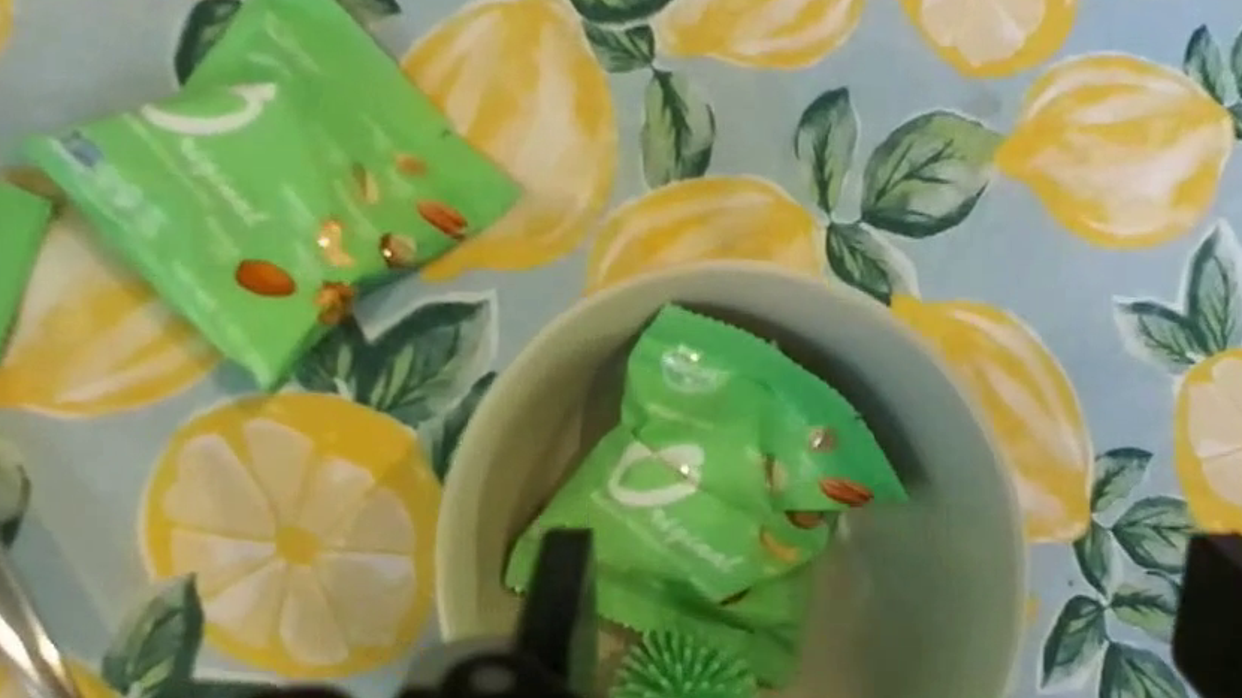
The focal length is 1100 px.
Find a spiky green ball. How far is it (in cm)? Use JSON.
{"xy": [686, 685], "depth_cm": 28.1}
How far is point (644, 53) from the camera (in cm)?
33.5
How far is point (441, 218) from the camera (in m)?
0.305
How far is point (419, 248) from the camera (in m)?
0.300
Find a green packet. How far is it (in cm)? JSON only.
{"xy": [281, 184], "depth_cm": 28.3}
